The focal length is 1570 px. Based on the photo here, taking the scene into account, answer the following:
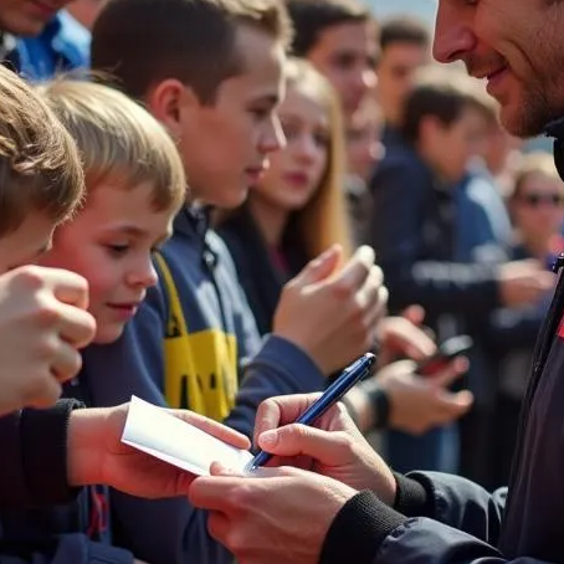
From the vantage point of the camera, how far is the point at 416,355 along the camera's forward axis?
15.3 feet

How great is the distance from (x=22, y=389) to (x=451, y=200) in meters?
5.53

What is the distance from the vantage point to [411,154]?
22.2ft

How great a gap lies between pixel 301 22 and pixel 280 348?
110 inches

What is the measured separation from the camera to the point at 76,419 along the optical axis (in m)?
2.43

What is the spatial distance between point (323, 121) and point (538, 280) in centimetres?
224

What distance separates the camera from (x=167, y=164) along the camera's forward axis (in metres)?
2.83

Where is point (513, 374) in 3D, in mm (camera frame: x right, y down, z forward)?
(1154, 460, 7818)

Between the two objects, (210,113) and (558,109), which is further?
(210,113)

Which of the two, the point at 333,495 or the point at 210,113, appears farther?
the point at 210,113

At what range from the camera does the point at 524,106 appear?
2.21 metres

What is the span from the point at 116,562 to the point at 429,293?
3789 millimetres

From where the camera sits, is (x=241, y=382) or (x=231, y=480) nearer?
(x=231, y=480)

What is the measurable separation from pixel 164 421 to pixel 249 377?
0.91m

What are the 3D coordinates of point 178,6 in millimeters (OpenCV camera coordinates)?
(-235, -624, 3542)

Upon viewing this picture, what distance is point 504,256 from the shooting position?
26.8 feet

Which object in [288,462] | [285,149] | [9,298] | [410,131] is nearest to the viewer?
[9,298]

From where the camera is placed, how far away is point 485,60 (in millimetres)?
2264

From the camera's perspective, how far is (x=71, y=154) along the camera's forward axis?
6.75 ft

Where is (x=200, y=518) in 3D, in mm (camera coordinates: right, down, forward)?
(-147, 428, 2879)

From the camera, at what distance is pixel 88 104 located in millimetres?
2822

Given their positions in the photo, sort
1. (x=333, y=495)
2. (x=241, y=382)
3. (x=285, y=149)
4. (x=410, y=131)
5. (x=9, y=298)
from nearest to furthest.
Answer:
1. (x=9, y=298)
2. (x=333, y=495)
3. (x=241, y=382)
4. (x=285, y=149)
5. (x=410, y=131)

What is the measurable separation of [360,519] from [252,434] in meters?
0.89
